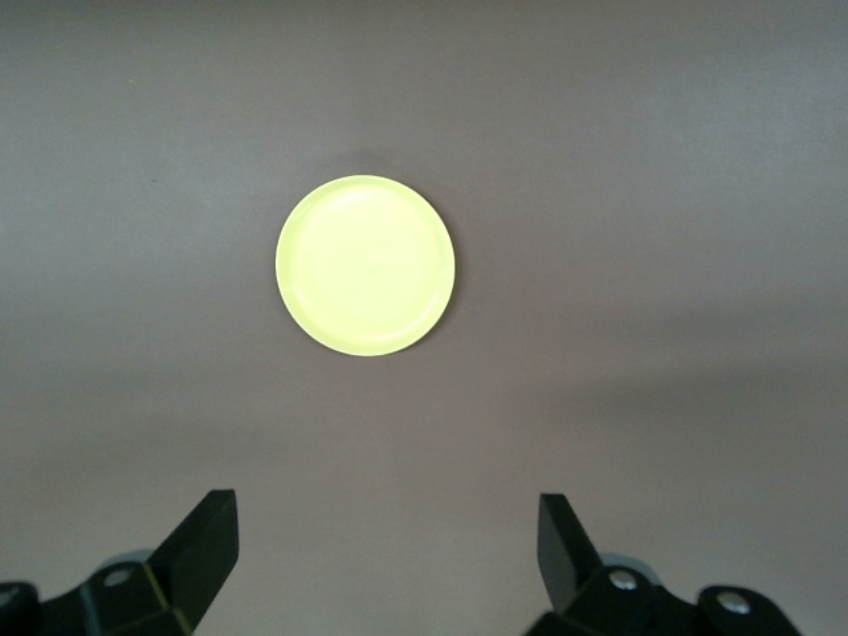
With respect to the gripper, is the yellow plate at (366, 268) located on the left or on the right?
left
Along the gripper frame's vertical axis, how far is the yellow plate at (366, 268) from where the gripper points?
up by 70 millimetres
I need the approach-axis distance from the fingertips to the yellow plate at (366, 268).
389 millimetres
